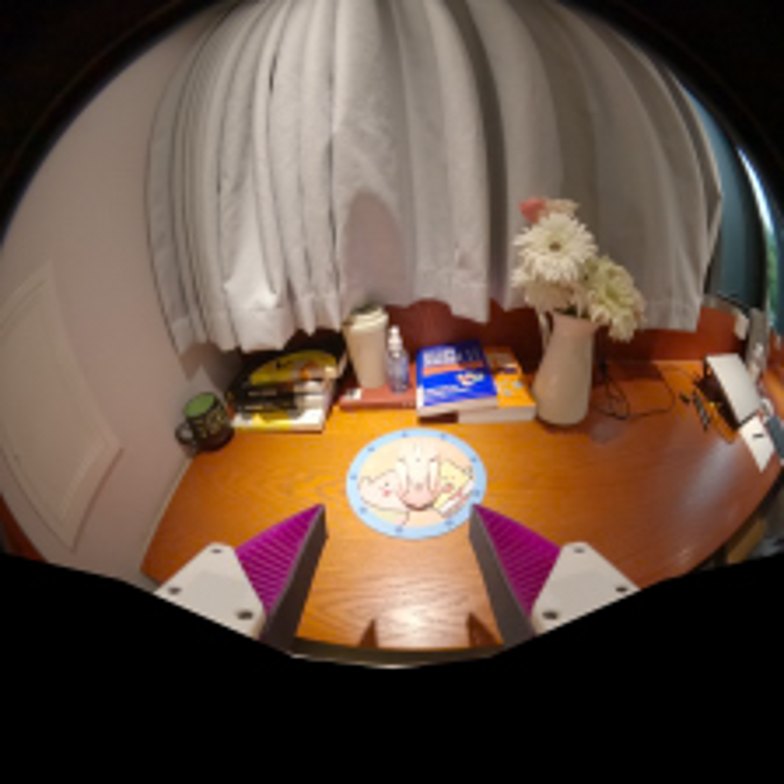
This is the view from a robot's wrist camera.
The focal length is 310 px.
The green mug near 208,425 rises 99 millimetres from the tabletop.
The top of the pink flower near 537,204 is 387 millimetres above the tabletop.
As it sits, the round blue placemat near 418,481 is 33 millimetres tall.
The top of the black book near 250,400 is 62 millimetres above the tabletop.
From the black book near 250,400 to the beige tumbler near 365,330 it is 295 millimetres.
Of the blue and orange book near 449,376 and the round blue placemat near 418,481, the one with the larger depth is the blue and orange book.
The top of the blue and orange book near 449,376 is 61 millimetres above the tabletop.
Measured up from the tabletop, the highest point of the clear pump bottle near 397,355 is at 151 millimetres.
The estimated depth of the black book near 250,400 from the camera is 610 millimetres.
